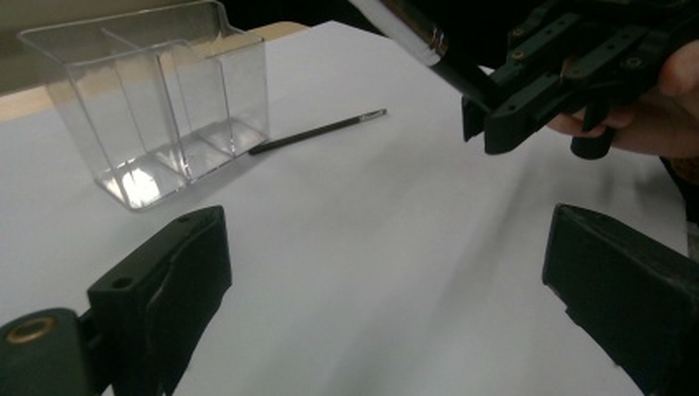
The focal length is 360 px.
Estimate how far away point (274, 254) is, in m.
0.22
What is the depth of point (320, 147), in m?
0.31
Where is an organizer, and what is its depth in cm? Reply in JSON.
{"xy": [154, 73], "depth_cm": 20.0}
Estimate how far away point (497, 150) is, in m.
0.16
